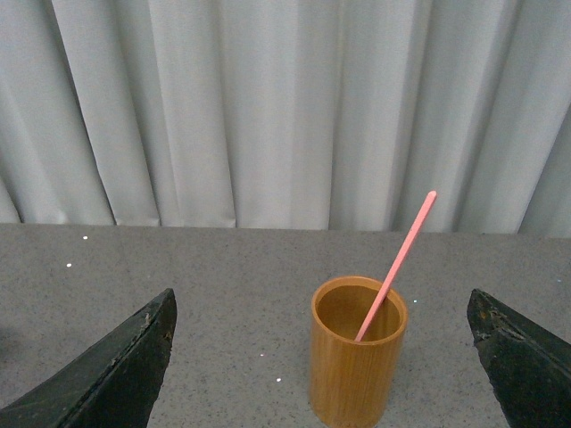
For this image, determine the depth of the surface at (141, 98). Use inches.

22.1 in

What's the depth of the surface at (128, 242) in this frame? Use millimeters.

611 mm

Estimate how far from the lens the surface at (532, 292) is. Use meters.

0.505 m

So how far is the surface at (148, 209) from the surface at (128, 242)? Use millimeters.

70 mm

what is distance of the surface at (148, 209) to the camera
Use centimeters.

64.3 cm

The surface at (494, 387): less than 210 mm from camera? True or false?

True

